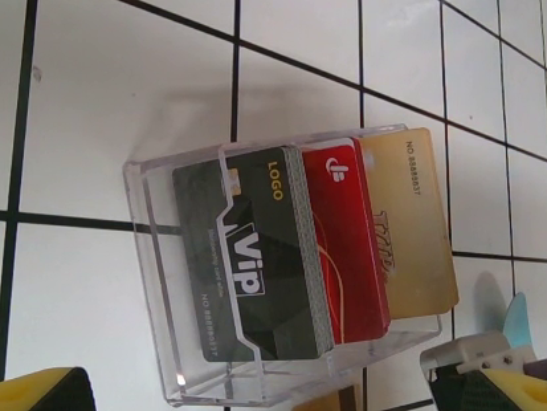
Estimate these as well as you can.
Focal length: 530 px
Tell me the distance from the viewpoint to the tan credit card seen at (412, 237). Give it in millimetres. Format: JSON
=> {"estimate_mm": 240}
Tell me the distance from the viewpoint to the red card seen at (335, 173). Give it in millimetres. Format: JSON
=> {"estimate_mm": 228}
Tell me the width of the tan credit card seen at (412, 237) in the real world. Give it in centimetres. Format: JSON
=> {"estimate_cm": 3.2}
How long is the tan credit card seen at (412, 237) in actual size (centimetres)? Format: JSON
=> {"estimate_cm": 8.4}
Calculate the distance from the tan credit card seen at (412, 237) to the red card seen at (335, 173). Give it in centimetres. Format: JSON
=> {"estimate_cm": 4.9}
